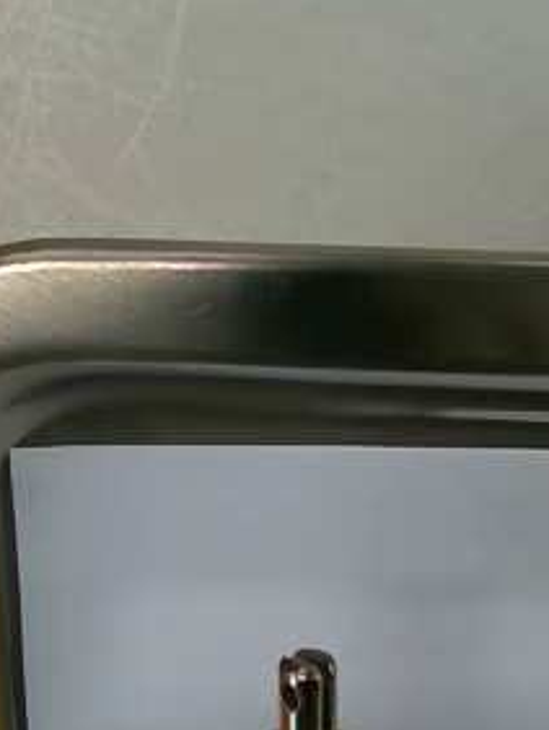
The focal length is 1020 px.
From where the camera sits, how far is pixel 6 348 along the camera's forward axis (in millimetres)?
97

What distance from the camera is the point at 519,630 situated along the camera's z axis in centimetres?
13.4

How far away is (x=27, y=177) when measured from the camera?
0.125m

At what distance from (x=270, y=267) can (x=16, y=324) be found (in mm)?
24

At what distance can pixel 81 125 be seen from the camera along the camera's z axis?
124mm

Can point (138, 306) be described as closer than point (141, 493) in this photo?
Yes

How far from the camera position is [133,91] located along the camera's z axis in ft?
0.406

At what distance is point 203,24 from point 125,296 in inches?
1.69

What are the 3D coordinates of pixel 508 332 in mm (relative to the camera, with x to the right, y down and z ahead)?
(22, -3, 97)

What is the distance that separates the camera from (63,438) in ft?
0.416

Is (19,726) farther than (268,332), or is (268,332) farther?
(19,726)

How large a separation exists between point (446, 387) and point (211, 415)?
3.3 cm

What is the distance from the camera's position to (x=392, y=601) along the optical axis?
0.437 ft

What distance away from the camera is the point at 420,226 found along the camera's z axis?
12.7cm

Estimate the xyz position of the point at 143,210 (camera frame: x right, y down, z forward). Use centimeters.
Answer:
(-1.6, -1.8, 12.6)

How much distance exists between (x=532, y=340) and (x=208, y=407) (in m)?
0.045

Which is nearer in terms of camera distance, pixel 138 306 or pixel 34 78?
pixel 138 306

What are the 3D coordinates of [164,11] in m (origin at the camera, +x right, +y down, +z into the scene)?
(-0.013, -0.041, 0.122)

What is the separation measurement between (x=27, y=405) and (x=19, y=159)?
0.030 metres

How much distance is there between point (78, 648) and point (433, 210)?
0.239 ft

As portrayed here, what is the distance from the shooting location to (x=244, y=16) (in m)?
0.123
